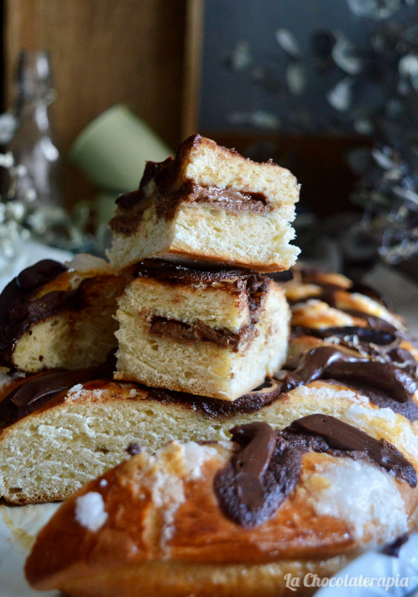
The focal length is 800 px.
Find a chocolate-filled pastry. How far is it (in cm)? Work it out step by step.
Location: (209, 211)
Opposite edges: (115, 215), (294, 209)
Apparent span = sqrt((294 - 115)**2 + (215 - 209)**2) = 179 px
Actual span ~ 6.1 cm
Depth = focal length * actual span / apparent span = 800 * 6.1 / 179 = 27.3 cm
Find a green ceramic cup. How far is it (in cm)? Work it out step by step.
Location: (117, 149)
Opposite edges: (74, 161), (159, 138)
Apparent span = sqrt((159 - 74)**2 + (161 - 138)**2) = 88 px
Actual span ~ 5.8 cm
Depth = focal length * actual span / apparent span = 800 * 5.8 / 88 = 52.7 cm
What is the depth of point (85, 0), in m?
0.626
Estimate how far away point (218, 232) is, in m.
0.266
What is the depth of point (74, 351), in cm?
29.2
